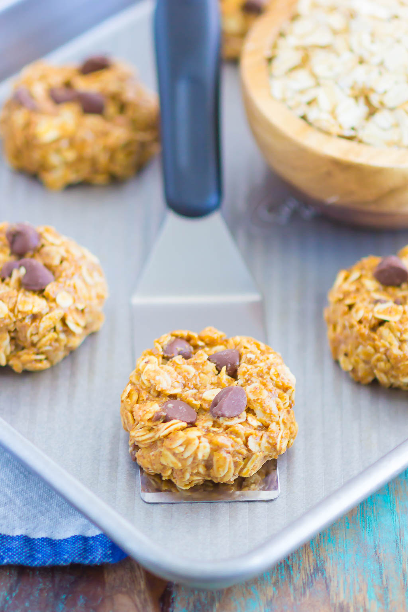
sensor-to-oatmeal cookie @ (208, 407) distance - 38.5 cm
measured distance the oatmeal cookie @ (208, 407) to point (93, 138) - 15.4 cm
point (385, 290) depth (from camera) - 41.9 cm
